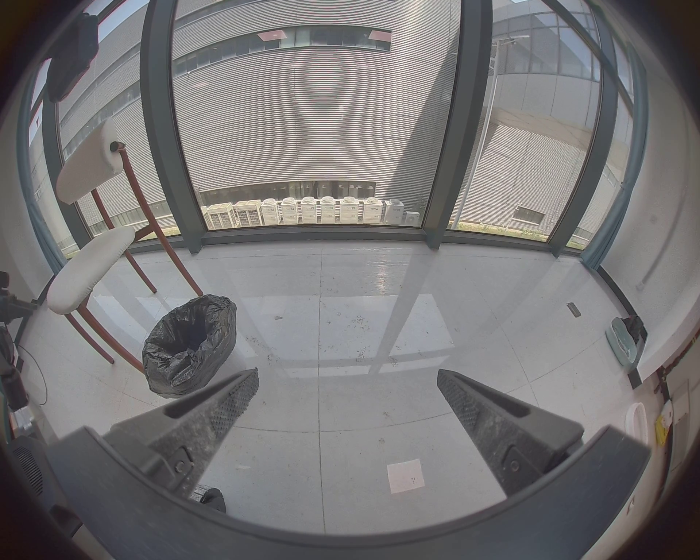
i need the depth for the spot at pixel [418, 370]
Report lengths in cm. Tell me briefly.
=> Roughly 63.5 centimetres from the viewpoint.
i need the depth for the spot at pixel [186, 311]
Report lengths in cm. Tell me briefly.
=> Roughly 44.0 centimetres from the viewpoint.
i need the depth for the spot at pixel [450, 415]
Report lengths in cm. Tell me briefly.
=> Roughly 51.2 centimetres from the viewpoint.
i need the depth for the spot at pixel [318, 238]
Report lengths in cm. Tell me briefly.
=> Roughly 115.4 centimetres from the viewpoint.
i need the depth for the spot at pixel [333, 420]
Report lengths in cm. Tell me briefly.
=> Roughly 50.8 centimetres from the viewpoint.
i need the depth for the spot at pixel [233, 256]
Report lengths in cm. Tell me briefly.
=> Roughly 103.0 centimetres from the viewpoint.
